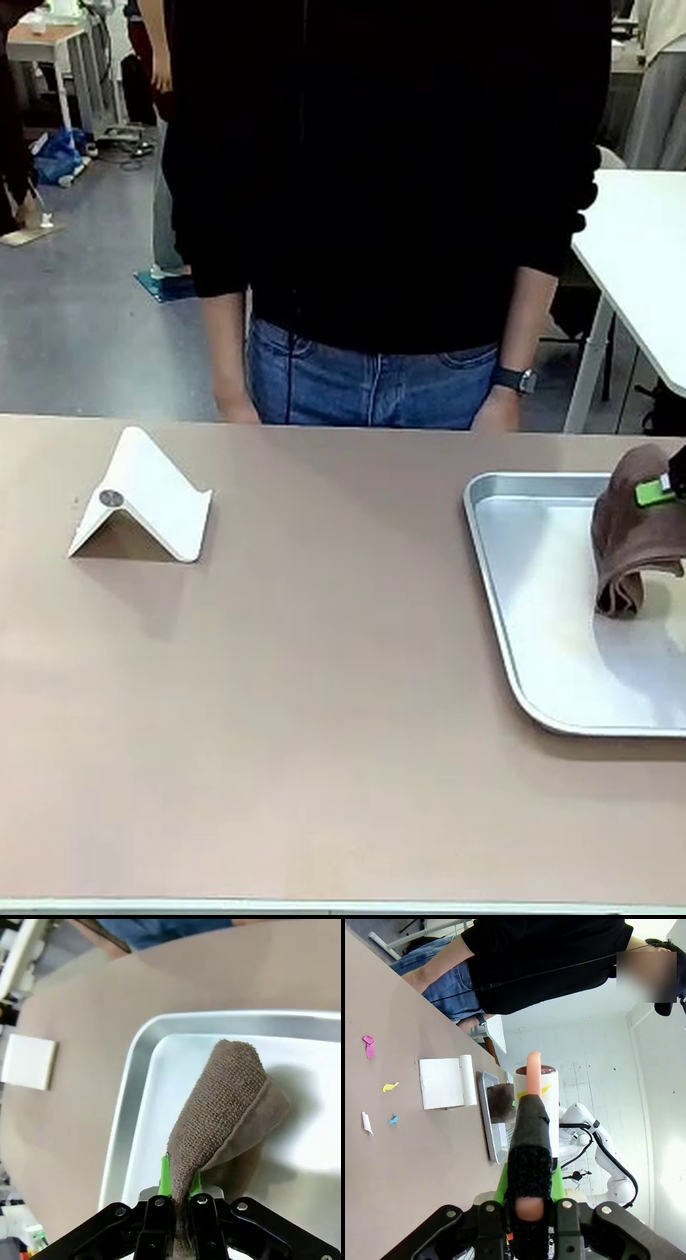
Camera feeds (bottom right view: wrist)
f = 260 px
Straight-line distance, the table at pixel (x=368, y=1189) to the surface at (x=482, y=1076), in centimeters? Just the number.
66
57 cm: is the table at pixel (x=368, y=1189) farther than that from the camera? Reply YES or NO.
NO.
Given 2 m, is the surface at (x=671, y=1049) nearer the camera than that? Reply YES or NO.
NO.
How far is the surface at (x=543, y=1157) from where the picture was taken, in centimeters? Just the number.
10
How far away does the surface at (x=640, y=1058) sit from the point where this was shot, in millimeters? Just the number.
3752
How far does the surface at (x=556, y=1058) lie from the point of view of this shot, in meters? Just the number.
4.31
